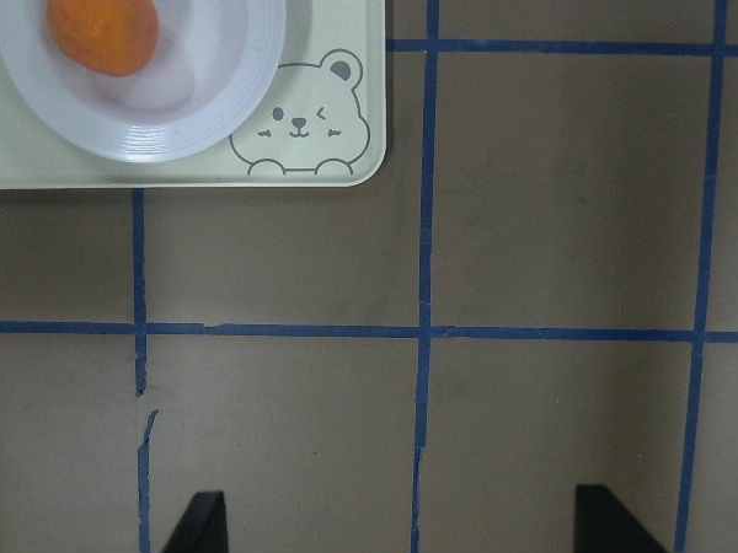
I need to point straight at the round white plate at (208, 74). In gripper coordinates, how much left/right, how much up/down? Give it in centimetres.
It's 13.3 cm to the left and 20.4 cm up in the gripper's frame.
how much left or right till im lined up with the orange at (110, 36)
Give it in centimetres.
18.9 cm to the left, roughly.
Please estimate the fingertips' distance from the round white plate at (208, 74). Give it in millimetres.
It's 413 mm.
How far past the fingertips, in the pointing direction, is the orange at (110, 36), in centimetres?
Estimated 27.6 cm.
